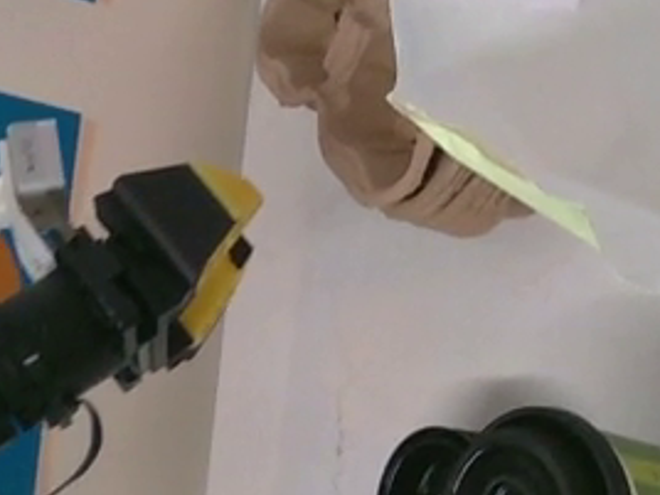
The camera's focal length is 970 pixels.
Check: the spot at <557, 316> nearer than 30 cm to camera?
no
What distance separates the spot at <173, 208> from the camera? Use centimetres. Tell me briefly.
From where the picture was taken, the spot at <173, 208> is about 43.1 cm away.
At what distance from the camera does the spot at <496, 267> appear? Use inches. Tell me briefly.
The spot at <496, 267> appears at a camera distance of 22.6 in.
